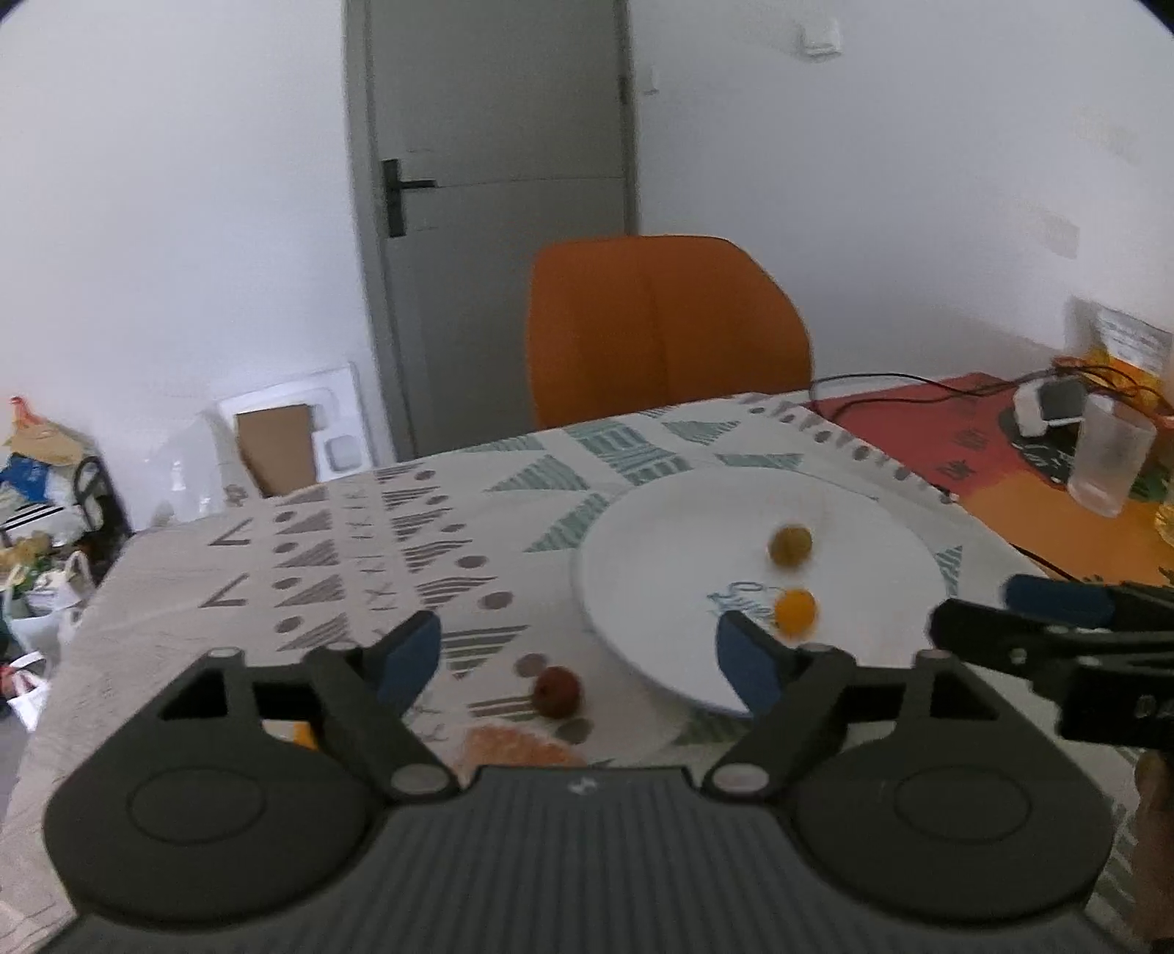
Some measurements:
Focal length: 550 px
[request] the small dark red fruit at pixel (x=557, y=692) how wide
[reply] 0.024 m
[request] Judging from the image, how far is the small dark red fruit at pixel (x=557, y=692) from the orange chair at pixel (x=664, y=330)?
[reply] 0.683 m
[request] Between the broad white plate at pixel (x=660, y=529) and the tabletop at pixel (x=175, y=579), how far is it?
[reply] 0.372 m
